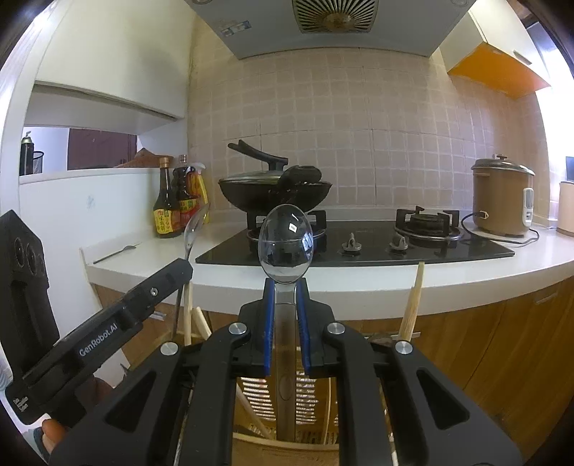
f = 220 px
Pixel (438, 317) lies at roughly 27.8 centimeters from the camera.
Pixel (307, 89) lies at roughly 75.6 centimeters from the camera.
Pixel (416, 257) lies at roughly 36.5 centimeters from the camera.
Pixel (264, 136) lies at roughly 83.2 centimeters from the camera.
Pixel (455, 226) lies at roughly 51.2 centimeters from the camera.
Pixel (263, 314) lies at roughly 8.9 centimeters from the camera.
